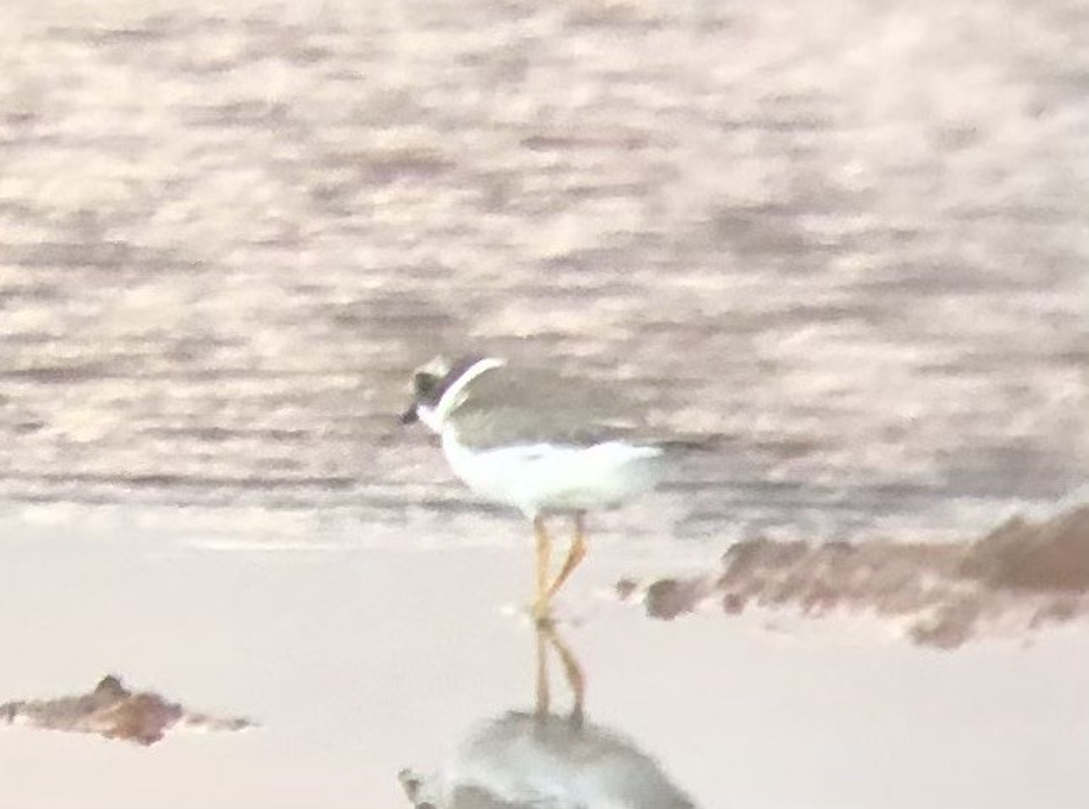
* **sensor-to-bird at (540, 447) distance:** 1.25 metres.
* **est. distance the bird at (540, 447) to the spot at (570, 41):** 0.25 metres.
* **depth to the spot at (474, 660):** 1.23 metres.
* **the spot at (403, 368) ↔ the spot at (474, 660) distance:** 0.22 metres.
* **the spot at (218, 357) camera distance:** 1.40 metres.
